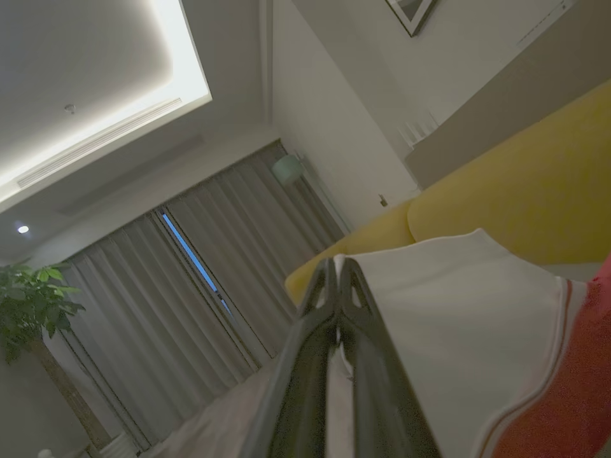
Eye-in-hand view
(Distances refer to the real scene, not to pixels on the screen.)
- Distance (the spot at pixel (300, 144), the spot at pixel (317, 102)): 2.9 ft.
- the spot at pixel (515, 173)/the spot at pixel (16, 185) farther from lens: The spot at pixel (16, 185).
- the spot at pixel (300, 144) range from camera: 10.3 ft.
